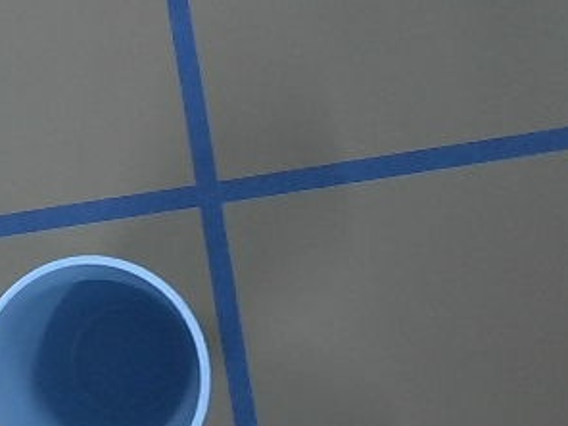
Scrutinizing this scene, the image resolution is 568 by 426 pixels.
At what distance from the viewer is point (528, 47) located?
41.9 cm

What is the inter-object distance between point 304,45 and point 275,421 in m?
0.170

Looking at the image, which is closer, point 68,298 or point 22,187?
point 68,298

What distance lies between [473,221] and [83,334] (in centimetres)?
18.0

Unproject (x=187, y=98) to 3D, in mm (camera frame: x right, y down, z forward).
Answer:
(-44, -53, 407)

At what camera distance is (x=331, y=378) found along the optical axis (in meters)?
0.400

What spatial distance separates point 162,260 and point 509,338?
0.155 m

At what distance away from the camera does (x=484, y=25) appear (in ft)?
1.375

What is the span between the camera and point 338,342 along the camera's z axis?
1.317 feet

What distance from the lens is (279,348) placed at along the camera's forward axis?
40.0cm

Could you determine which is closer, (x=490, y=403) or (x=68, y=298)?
(x=68, y=298)

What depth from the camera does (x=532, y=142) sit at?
0.415m

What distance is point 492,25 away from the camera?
419mm

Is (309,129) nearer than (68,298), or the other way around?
(68,298)

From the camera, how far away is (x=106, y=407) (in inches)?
15.28

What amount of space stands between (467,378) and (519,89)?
0.131m

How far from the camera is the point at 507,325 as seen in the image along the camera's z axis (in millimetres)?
407

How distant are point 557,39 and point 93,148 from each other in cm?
21.6

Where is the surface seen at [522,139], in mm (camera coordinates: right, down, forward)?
(105, -33, 415)

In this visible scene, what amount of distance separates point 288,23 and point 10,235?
161 mm

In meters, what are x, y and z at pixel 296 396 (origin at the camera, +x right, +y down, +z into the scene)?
(0.005, 0.080, 0.398)
